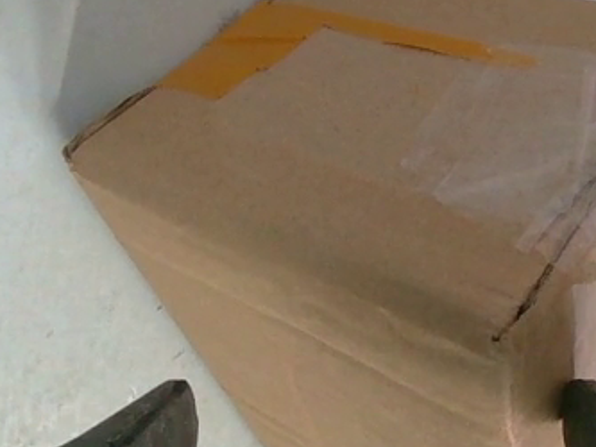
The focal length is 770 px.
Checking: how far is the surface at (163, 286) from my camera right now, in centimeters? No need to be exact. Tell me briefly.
The z-distance from the camera to the surface at (163, 286) is 21 centimeters.
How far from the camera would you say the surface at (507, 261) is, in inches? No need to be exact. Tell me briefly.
The camera is separated from the surface at (507, 261) by 5 inches.
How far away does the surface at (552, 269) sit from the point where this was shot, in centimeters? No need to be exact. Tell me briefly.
Measured from the camera, the surface at (552, 269) is 12 centimeters away.
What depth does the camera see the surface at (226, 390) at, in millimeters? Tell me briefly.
The surface at (226, 390) appears at a camera distance of 245 millimeters.
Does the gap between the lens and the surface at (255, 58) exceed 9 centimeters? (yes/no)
Yes
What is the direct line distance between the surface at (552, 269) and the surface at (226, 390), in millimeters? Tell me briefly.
The distance separating the surface at (552, 269) and the surface at (226, 390) is roughly 145 millimeters.
